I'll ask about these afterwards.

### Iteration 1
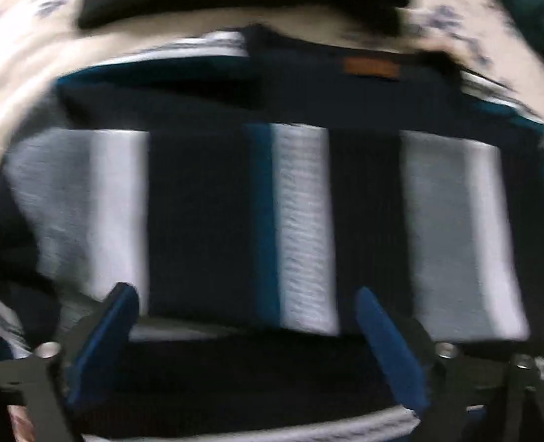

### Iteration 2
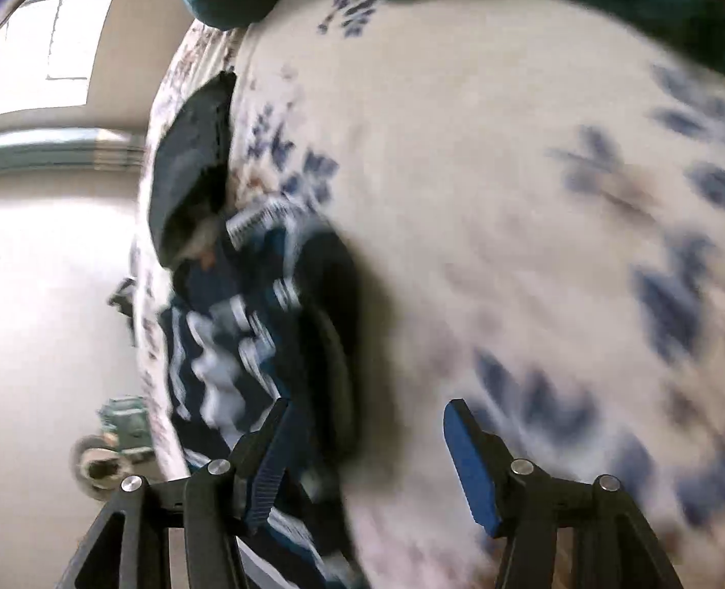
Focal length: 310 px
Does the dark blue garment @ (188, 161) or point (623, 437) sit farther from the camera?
the dark blue garment @ (188, 161)
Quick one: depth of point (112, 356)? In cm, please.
166.9 cm
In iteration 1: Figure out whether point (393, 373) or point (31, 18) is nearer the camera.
point (393, 373)
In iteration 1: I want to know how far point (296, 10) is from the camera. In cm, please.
24.2 cm
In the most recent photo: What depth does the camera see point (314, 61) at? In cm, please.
24.1 cm
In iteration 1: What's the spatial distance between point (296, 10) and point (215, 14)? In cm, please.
7.8 cm
